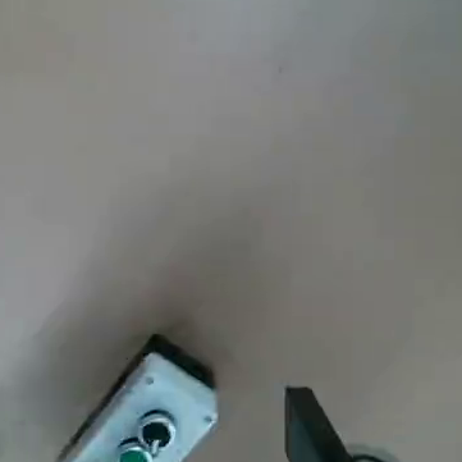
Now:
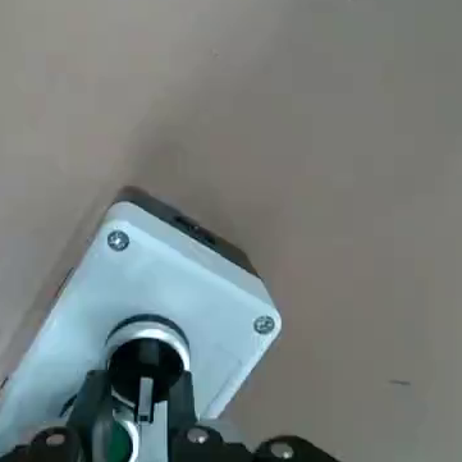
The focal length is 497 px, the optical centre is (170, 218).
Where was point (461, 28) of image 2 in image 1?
[326, 274]
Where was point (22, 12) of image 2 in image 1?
[111, 252]
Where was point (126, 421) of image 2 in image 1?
[146, 454]
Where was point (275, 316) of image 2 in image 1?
[213, 415]
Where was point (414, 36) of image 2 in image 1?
[302, 276]
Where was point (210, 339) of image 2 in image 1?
[184, 422]
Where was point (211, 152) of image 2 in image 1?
[198, 321]
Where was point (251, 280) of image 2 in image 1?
[206, 395]
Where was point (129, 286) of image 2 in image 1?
[152, 398]
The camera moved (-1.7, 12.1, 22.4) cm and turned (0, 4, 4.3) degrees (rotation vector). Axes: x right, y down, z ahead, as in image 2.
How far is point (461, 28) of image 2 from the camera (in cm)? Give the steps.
Same point in image 1: (326, 274)
Lens distortion: small
With the camera's turn undone = (326, 274) rotated by (0, -4, -4.3) degrees = (292, 263)
Parallax in y = 263 - 28 = 235 px
Pixels from centre = 263 - 218 = 45 px
Depth = (focal length * move down - pixels from centre * move ahead) / parallax = (497 * 12.1 - 45 * 22.4) / 235 = (6013.7 - 1008) / 235 = 5005.7 / 235 = 21.3 cm
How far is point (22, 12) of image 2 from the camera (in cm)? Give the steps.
Same point in image 1: (111, 252)
Lens distortion: small
With the camera's turn undone = (111, 252) rotated by (0, -4, -4.3) degrees = (78, 258)
Parallax in y = 258 - 12 = 246 px
Pixels from centre = 258 - 218 = 40 px
Depth = (focal length * move down - pixels from centre * move ahead) / parallax = (497 * 12.1 - 40 * 22.4) / 246 = (6013.7 - 896) / 246 = 5117.7 / 246 = 20.8 cm
